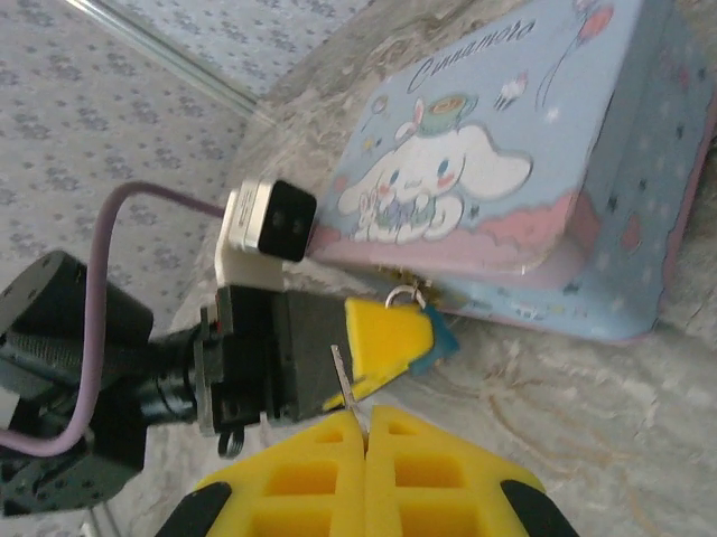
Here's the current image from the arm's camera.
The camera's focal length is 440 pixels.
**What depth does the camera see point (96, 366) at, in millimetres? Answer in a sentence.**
That's 193 millimeters.

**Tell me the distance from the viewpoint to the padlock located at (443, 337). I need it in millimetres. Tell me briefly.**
196 millimeters or so.

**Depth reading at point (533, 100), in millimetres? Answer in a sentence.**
It's about 145 millimeters away.

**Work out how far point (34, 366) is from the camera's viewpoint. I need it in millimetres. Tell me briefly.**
Roughly 212 millimeters from the viewpoint.

